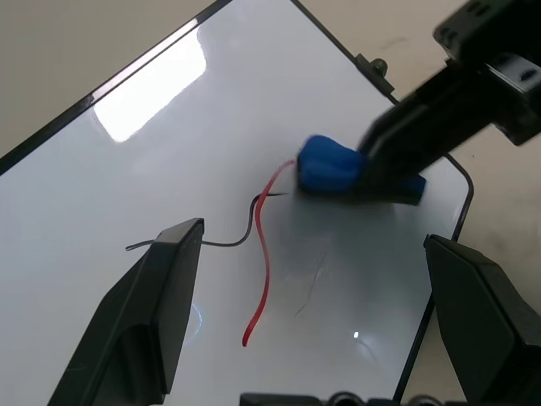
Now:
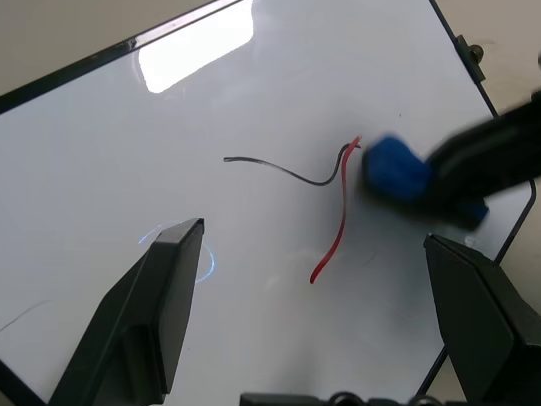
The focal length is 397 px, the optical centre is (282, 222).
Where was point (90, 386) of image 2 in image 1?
on the gripper
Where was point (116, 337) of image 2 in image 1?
on the gripper
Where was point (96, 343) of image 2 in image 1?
on the gripper
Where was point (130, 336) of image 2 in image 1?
on the gripper
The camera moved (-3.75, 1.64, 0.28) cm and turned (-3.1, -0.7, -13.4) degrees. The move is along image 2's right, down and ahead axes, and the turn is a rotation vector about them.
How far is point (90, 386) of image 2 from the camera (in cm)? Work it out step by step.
Same point in image 1: it moves with the camera, so can't triangulate
Depth by eye ≈ 6.7 cm
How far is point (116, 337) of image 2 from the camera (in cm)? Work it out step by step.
Same point in image 1: it moves with the camera, so can't triangulate
Depth by eye ≈ 7.5 cm
